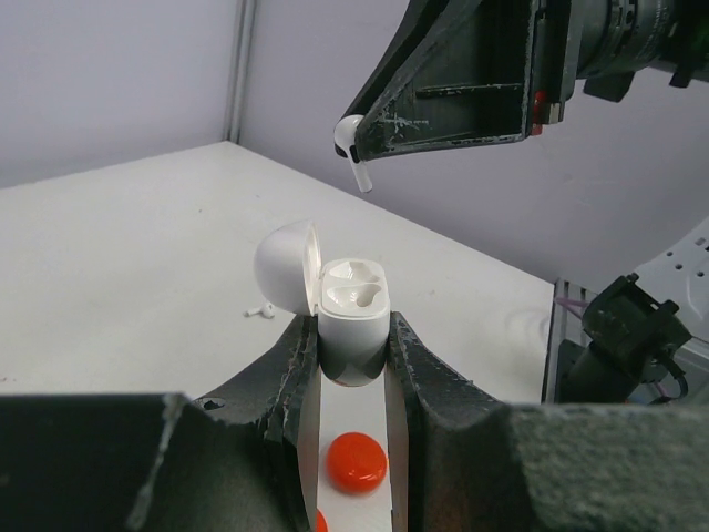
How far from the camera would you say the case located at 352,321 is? 11cm
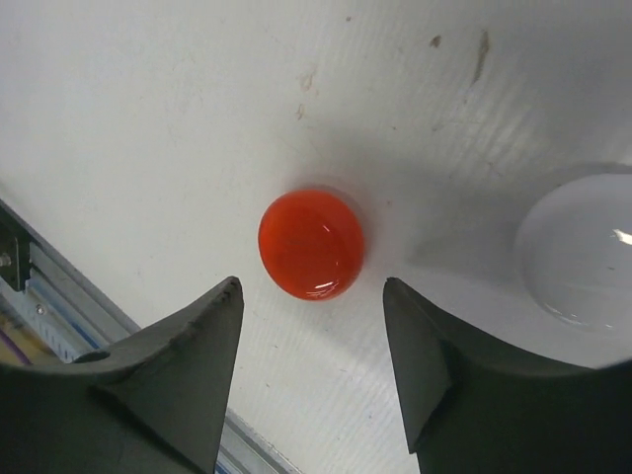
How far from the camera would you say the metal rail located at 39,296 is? 36cm
